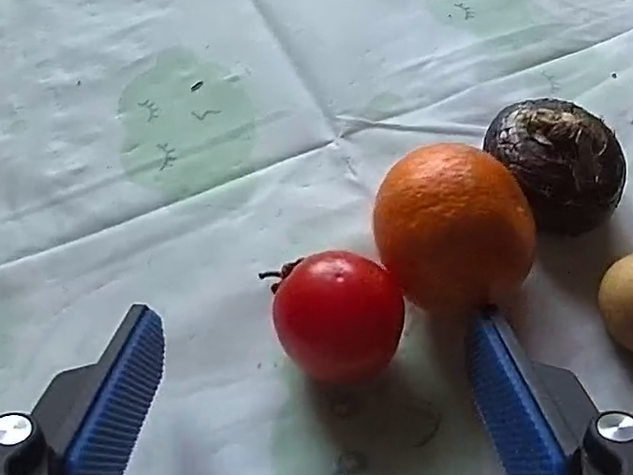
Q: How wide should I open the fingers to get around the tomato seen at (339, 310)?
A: 2.7 cm
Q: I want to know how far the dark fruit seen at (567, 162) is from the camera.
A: 13.6 cm
